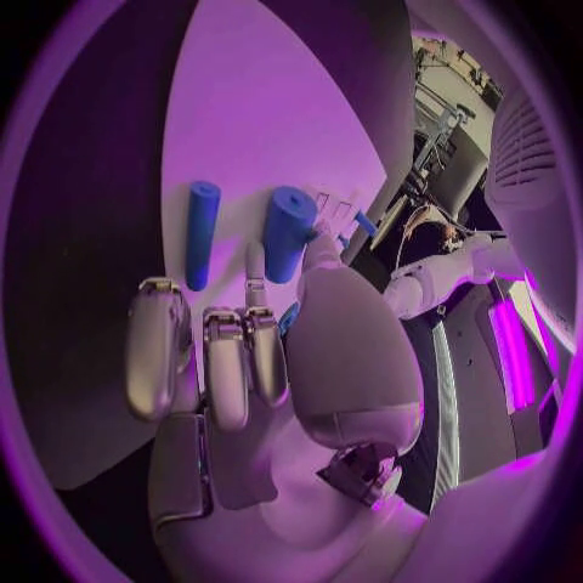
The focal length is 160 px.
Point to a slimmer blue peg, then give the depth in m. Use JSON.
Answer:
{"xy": [201, 235], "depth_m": 0.069}

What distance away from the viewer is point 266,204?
0.108 meters

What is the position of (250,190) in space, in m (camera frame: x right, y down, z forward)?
(-0.022, -0.049, 0.090)

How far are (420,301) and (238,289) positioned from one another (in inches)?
17.43

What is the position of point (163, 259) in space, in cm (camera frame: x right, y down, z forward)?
(-6.9, -1.4, 7.5)

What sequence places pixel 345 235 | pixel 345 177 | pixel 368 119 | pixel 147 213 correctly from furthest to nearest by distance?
pixel 345 235 > pixel 345 177 > pixel 368 119 > pixel 147 213

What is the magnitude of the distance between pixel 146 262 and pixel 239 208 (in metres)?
0.060

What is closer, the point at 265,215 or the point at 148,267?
the point at 148,267

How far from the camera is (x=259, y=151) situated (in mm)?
76

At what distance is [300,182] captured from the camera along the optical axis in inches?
4.60

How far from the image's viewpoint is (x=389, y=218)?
1382mm

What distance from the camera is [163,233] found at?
6.6 centimetres

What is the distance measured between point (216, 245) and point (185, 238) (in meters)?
0.024

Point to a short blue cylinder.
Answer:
(290, 232)

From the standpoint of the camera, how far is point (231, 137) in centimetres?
6.1

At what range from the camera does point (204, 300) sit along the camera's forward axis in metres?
0.120

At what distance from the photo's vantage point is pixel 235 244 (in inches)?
4.36

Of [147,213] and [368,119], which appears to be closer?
[147,213]

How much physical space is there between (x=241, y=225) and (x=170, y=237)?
4.6 centimetres
